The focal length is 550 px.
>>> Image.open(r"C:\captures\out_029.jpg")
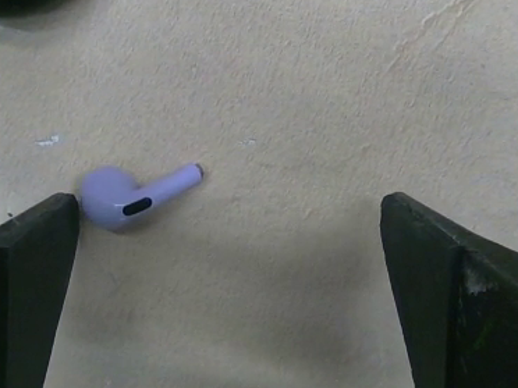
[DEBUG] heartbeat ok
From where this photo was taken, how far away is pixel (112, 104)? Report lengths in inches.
6 in.
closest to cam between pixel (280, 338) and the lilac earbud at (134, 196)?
The lilac earbud at (134, 196).
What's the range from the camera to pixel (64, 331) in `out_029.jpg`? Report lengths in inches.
6 in.
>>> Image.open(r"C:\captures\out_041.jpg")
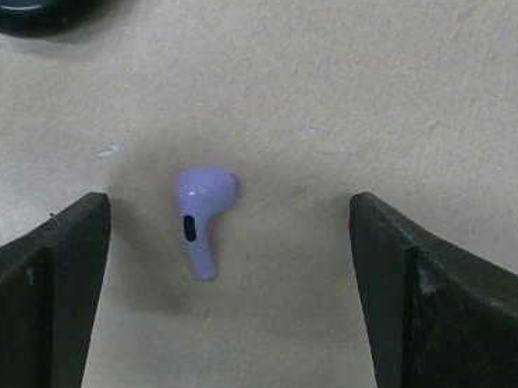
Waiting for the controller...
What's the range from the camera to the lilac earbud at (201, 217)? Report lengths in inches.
6 in.
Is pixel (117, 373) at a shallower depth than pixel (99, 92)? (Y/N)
N.
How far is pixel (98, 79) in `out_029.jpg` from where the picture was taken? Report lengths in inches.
6 in.
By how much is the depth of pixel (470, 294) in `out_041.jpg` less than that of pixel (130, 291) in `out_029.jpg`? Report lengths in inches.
3 in.
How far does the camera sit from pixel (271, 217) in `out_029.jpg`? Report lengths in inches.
6 in.
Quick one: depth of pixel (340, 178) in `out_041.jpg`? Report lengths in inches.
6 in.
